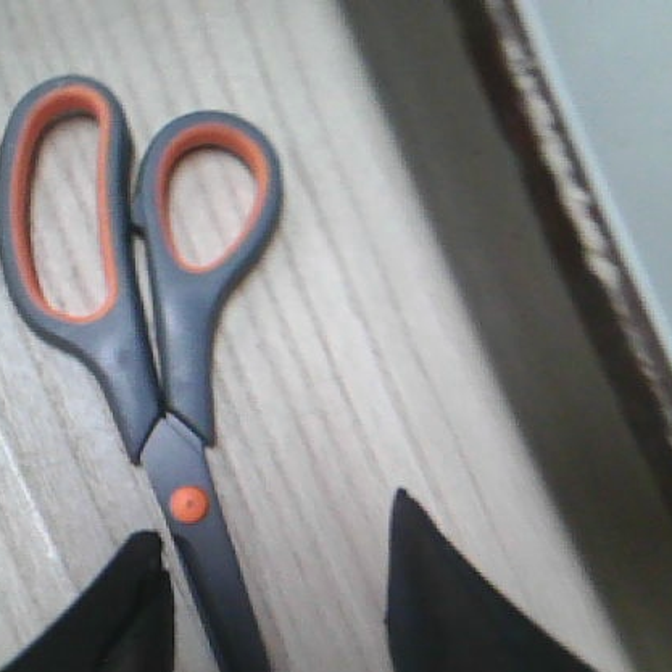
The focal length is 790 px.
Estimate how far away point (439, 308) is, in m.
0.240
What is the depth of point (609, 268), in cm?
15.2
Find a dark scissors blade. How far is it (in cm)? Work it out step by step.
Position in the image: (173, 452)
Edge pixels: (199, 606), (246, 588)
Size in the image = sqrt((246 - 199)**2 + (606 - 588)**2) = 50 px
Actual size ~ 1.3 cm
Distance from the camera = focal length * actual size / size in the image = 790 * 1.3 / 50 = 20.5 cm
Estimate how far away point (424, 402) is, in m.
0.234
